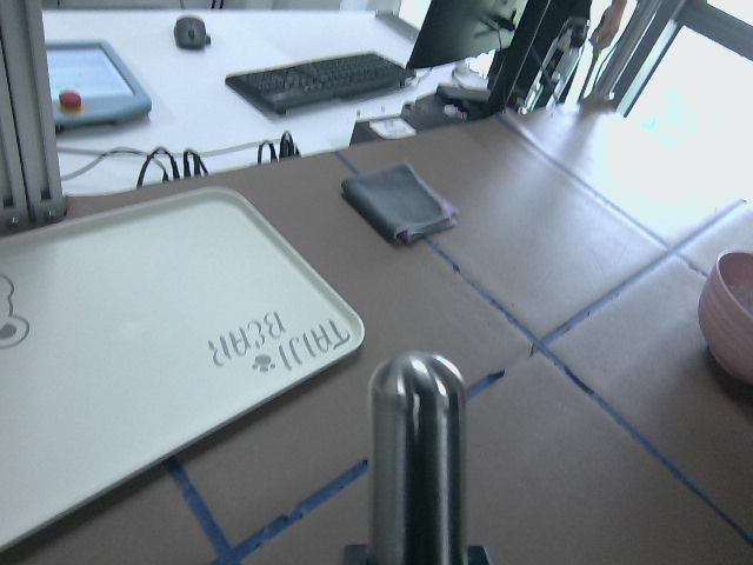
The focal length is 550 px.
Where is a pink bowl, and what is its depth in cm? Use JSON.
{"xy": [725, 305], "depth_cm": 63.6}
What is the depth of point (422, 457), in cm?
11.2
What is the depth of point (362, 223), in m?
0.698
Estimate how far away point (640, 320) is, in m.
0.717
